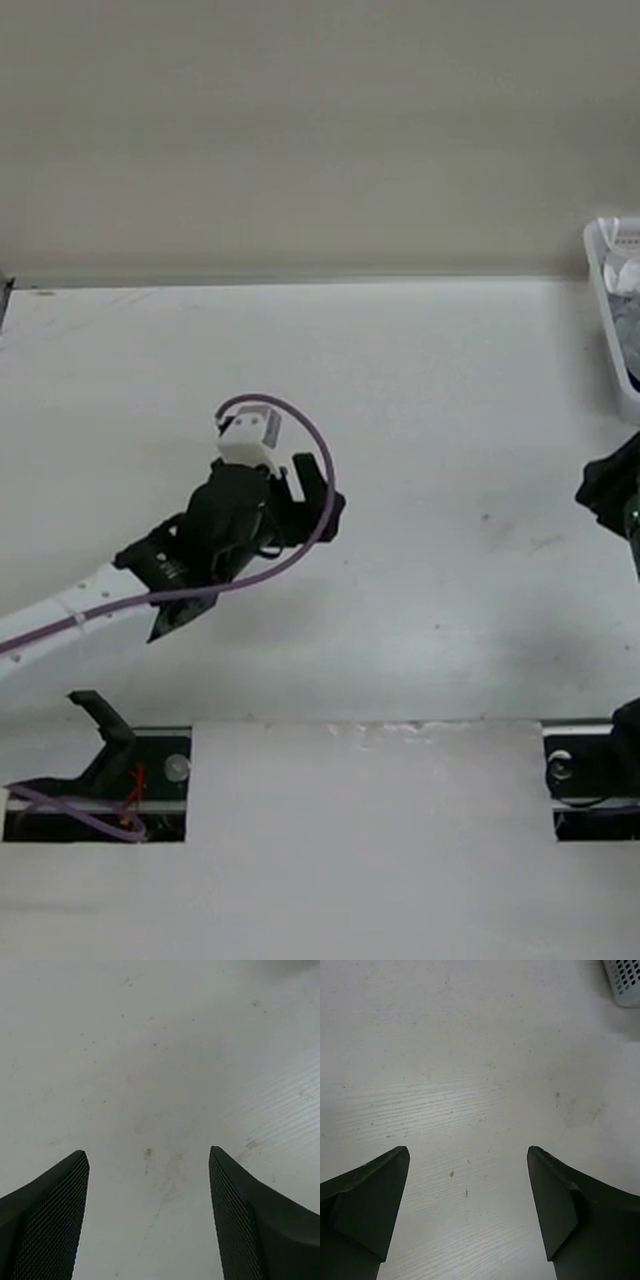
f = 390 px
**Question:** Tell me the distance from the camera to the spot at pixel (254, 1017). Answer in millimetres. No need to be exact.
**Answer:** 351 millimeters

**Question:** Tell me the distance from the viewpoint to the spot at pixel (50, 1074). Answer in millimetres. No need to be exact.
**Answer:** 439 millimeters

**Question:** Tell me: the spot at pixel (91, 1194) or the spot at pixel (271, 1181), which is nearer the camera?
**Answer:** The spot at pixel (271, 1181)

**Question:** Where along the depth axis is the spot at pixel (217, 1096), counting from the camera, in millimetres? No need to be exact.
**Answer:** 352 millimeters

**Question:** what depth is the spot at pixel (218, 1008) at
Answer in millimetres. No need to be exact.
**Answer:** 367 millimeters

**Question:** How much distance separates the camera from the spot at pixel (300, 1095), in millimetres? No need to be exact.
**Answer:** 323 millimeters

